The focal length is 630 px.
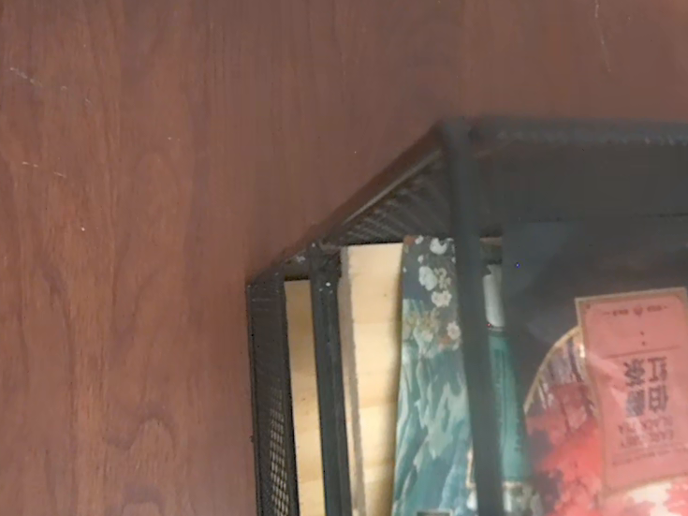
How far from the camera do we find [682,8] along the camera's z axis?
39.3 cm

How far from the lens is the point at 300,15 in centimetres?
33.4

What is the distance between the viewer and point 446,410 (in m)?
0.157

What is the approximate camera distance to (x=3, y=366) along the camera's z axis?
30.1cm

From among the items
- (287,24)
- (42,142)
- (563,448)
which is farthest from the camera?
(287,24)

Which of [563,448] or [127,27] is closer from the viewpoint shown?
[563,448]

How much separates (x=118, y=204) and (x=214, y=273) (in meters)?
0.051

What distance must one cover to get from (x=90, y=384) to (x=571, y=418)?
0.733 ft

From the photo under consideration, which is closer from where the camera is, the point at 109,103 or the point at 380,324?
the point at 380,324

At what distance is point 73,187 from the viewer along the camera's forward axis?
0.309 m

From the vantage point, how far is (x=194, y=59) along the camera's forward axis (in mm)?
322

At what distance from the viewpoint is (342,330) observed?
0.165m

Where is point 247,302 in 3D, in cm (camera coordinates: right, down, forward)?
(-4.3, 2.0, 32.0)

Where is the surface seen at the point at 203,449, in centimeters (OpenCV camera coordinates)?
(-6.1, 8.3, 31.6)

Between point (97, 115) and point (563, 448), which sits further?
point (97, 115)

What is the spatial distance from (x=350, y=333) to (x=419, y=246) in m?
0.027

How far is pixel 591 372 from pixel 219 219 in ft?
0.678

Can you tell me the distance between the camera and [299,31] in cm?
33.4

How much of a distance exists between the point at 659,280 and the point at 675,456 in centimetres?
4.7

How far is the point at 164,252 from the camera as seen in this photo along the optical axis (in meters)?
0.315

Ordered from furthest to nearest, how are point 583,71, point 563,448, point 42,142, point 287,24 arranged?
1. point 583,71
2. point 287,24
3. point 42,142
4. point 563,448

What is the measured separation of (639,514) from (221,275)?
0.217 m

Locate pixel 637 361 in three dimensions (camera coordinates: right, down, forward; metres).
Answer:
(0.082, 0.028, 0.165)
